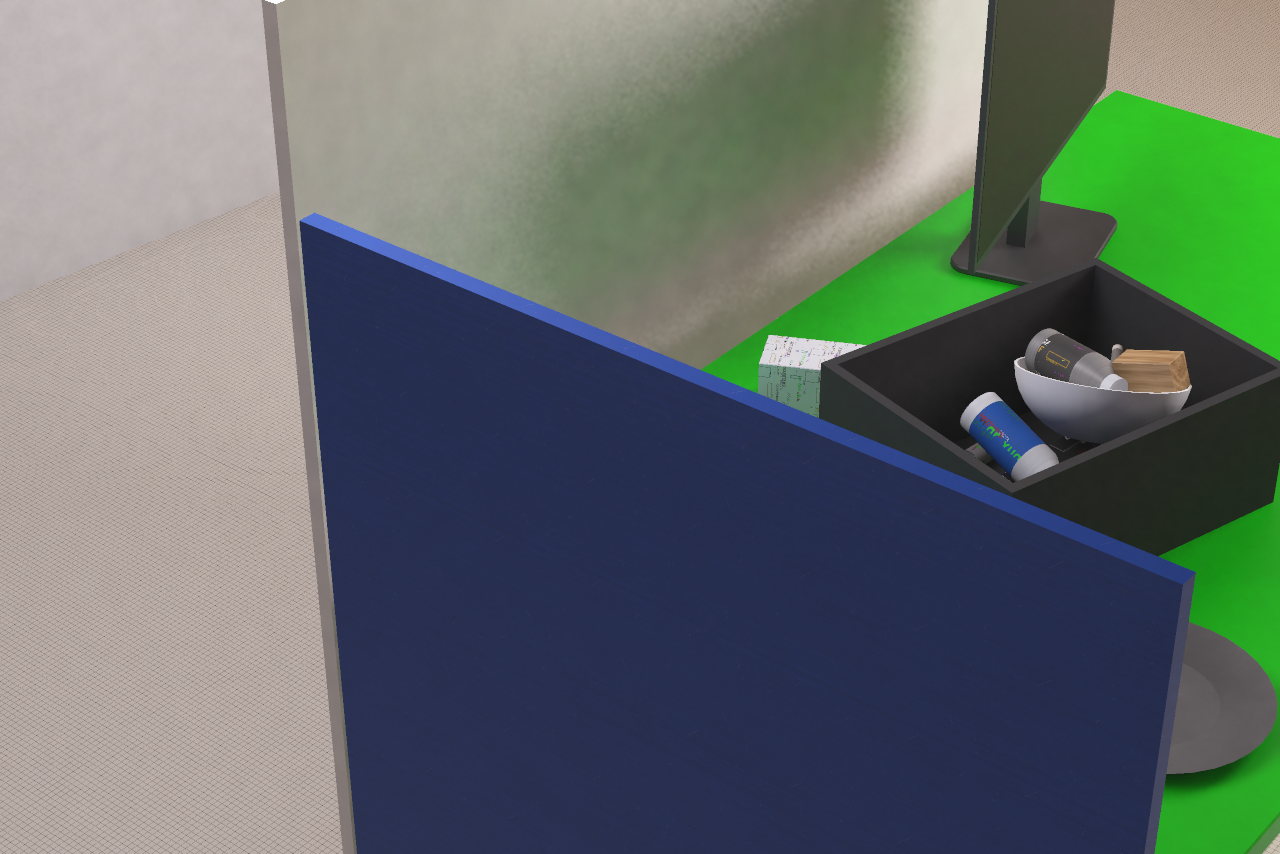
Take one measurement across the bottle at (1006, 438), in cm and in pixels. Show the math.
Physical size: about 10.6 cm
Endpoints: (971, 402), (1038, 471)
Apparent size = sqrt((1038 - 971)^2 + (471 - 402)^2) = 96 px
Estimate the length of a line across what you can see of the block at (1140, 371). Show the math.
Physical size: about 7.6 cm
Endpoints: (1115, 371), (1187, 371)
Apparent size = 1187 - 1115 = 72 px
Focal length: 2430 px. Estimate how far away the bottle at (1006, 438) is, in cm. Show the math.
Distance from the camera = focal length * physical size / apparent size = 2430 * 10.6 / 96 = 268.3 cm
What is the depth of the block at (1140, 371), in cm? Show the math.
Distance from the camera = focal length * physical size / apparent size = 2430 * 7.6 / 72 = 256.5 cm
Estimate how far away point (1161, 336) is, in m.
2.706
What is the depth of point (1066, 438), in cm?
264.1
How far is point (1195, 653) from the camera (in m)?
2.421
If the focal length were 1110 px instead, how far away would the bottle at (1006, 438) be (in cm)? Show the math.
Distance from the camera = focal length * physical size / apparent size = 1110 * 10.6 / 96 = 122.6 cm
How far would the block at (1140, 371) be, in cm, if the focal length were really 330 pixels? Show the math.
Distance from the camera = focal length * physical size / apparent size = 330 * 7.6 / 72 = 34.8 cm
